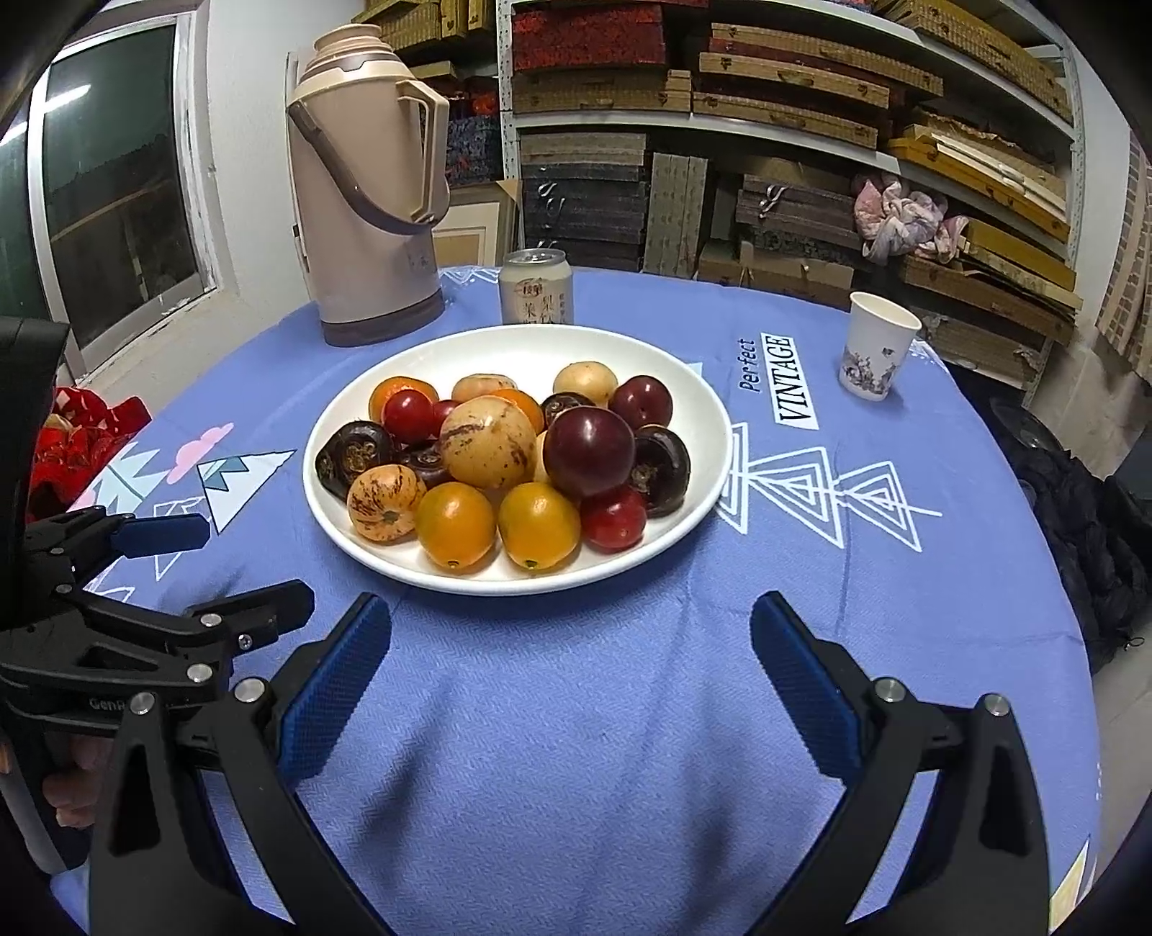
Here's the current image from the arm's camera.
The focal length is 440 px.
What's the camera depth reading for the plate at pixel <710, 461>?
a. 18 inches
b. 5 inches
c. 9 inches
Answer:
c. 9 inches
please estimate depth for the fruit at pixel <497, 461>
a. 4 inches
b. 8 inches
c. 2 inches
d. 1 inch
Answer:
b. 8 inches
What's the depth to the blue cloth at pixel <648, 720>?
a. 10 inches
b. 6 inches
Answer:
b. 6 inches
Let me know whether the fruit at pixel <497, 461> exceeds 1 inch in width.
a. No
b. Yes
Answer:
b. Yes
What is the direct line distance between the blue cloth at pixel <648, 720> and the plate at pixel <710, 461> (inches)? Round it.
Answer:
6 inches
